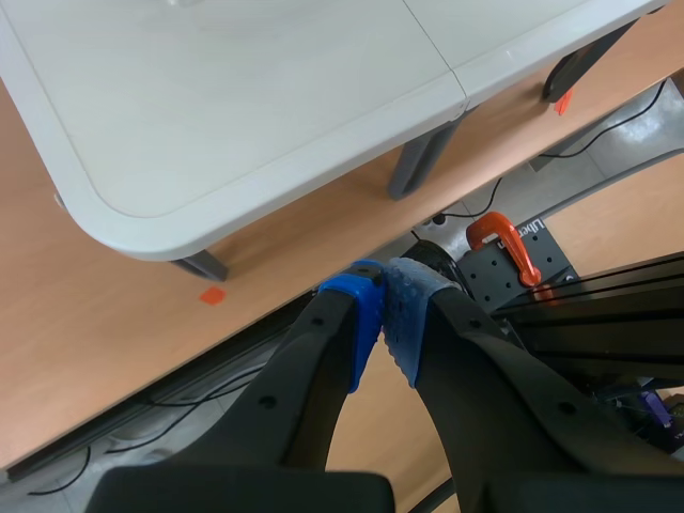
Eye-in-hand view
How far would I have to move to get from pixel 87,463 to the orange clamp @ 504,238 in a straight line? 1.246 m
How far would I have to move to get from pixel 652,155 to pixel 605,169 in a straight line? 0.184 m
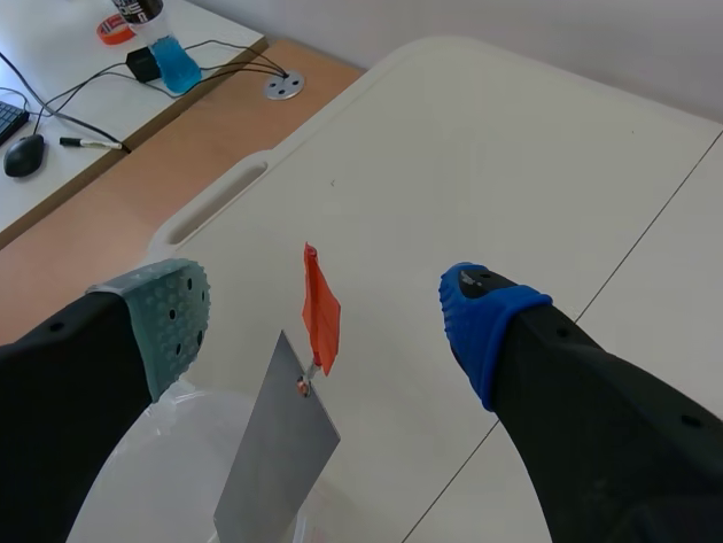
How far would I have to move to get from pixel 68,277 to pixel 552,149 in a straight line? 0.678 m
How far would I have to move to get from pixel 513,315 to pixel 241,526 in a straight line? 0.168 m
